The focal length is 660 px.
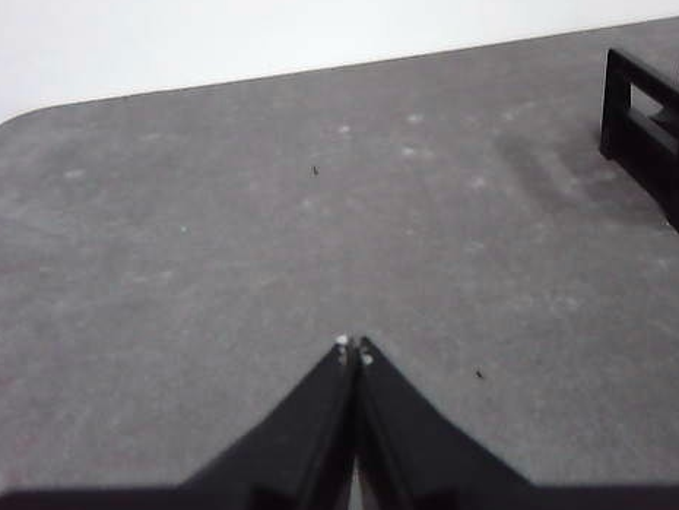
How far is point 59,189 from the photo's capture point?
553 millimetres

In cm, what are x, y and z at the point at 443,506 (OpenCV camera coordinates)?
(0.9, 2.3, 6.2)

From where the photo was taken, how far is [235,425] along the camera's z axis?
30.2 cm

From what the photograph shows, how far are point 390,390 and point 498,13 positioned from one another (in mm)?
725

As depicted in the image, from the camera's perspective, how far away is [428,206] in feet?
1.47

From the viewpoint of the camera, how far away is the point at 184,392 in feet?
1.06

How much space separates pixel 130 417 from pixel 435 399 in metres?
0.14

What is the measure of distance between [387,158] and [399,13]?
11.57 inches

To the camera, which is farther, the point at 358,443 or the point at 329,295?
the point at 329,295

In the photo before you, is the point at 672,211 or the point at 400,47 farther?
the point at 400,47

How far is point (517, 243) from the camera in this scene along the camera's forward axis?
1.292 feet

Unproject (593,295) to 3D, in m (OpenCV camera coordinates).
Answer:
(0.132, 0.021, 0.343)

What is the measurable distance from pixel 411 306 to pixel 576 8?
21.66 inches

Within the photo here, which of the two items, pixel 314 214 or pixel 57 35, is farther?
pixel 57 35

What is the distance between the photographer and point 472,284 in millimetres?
366

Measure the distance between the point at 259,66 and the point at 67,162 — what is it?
258 millimetres

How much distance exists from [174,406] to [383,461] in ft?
0.80

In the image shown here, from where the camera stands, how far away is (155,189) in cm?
52.9

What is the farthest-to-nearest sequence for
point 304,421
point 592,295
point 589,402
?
point 592,295 > point 589,402 > point 304,421

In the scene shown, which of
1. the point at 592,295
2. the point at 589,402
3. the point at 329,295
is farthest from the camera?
the point at 329,295

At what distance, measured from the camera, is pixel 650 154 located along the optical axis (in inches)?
16.18

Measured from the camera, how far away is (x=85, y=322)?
38.5 centimetres

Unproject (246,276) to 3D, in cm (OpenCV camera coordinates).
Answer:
(-5.6, 1.3, 40.2)
